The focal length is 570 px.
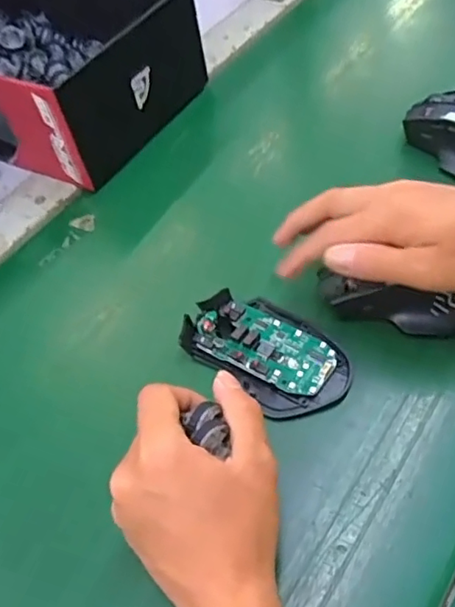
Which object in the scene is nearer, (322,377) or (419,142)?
(322,377)

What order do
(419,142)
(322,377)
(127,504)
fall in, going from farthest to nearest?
(419,142)
(322,377)
(127,504)

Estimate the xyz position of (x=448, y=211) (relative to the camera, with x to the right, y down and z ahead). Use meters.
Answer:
(0.126, -0.049, 0.322)

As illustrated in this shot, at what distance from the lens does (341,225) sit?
0.354 metres

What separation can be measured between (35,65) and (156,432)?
50.3cm

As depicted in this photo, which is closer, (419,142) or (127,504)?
(127,504)

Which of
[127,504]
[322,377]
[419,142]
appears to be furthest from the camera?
[419,142]

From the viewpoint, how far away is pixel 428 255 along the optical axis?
322 millimetres

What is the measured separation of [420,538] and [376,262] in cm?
16.1

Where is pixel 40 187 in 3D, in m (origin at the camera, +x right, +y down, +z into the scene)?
(-0.161, -0.095, 0.538)

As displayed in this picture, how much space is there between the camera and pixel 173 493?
0.814 feet

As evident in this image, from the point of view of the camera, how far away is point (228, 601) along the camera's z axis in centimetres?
23.2

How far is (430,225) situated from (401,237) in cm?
1.7

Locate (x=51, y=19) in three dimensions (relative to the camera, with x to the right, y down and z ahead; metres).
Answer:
(-0.177, -0.283, 0.660)

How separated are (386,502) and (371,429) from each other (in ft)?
0.156

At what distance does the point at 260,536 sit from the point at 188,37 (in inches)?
18.88

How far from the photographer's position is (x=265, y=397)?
355 millimetres

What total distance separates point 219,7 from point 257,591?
762 mm

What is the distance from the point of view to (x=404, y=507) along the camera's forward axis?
11.78 inches

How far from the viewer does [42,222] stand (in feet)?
1.661

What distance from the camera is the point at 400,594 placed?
274mm

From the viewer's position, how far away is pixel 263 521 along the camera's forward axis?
0.250 metres
